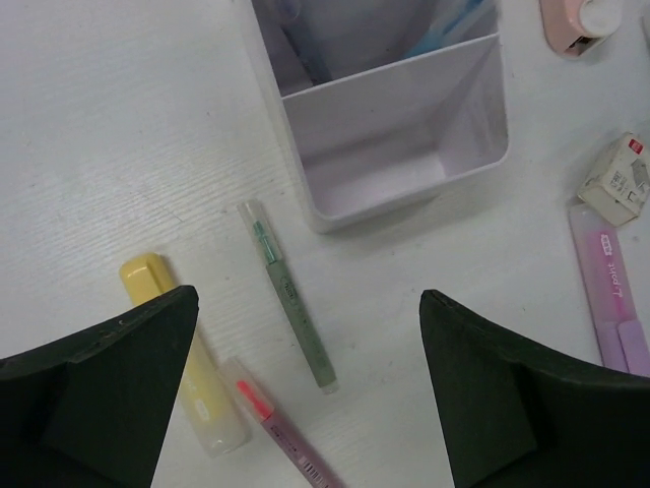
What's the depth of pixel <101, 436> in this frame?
0.086 meters
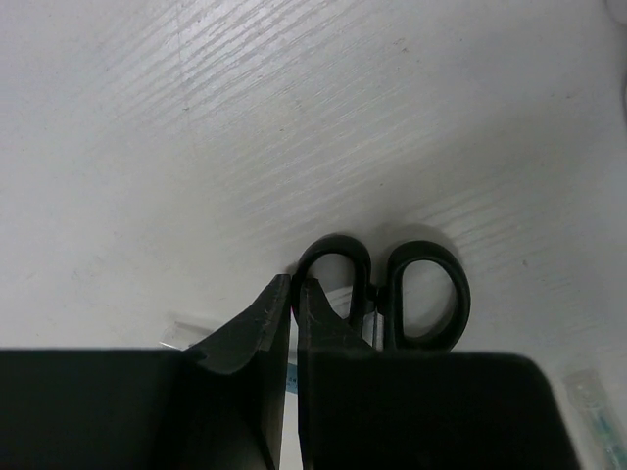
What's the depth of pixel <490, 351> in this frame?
0.145 meters
